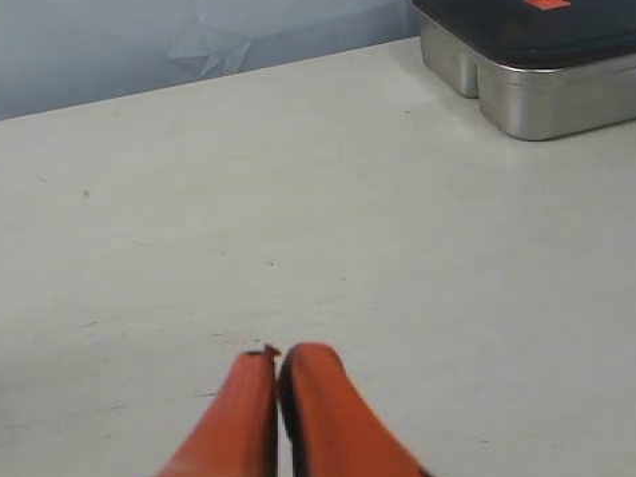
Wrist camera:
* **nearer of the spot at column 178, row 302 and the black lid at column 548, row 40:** the spot at column 178, row 302
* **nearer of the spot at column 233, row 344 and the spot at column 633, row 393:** the spot at column 633, row 393
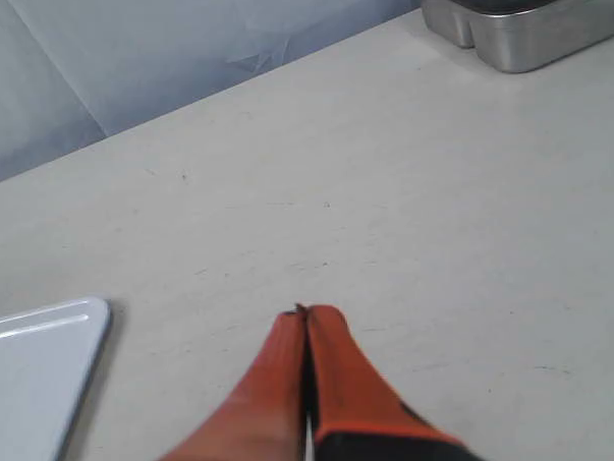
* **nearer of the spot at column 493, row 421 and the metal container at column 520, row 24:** the spot at column 493, row 421
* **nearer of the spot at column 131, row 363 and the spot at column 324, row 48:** the spot at column 131, row 363
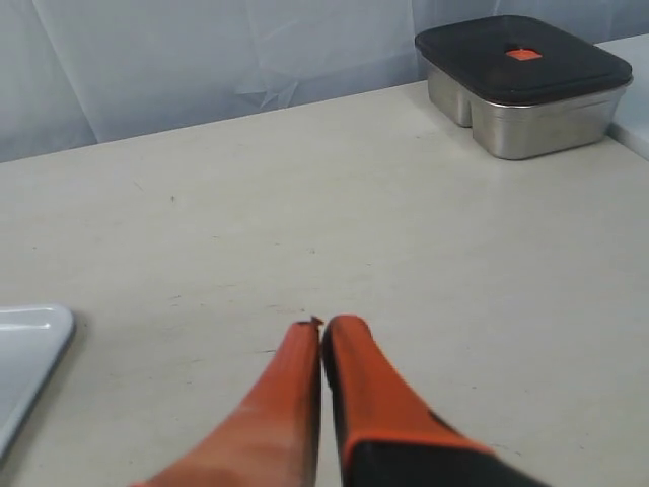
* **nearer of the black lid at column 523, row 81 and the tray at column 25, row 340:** the tray
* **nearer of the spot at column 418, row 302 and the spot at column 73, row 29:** the spot at column 418, row 302
